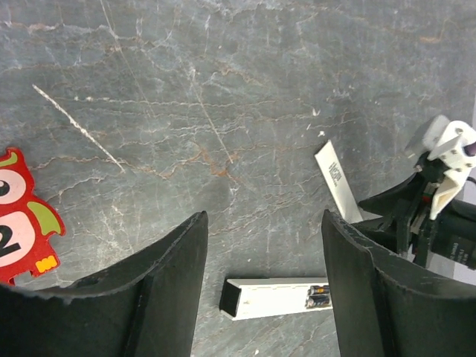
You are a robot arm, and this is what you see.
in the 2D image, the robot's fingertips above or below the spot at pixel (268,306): above
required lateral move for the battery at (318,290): right
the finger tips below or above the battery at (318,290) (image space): above
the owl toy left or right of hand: left
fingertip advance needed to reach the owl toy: 7 millimeters
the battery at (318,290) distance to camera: 335 millimeters
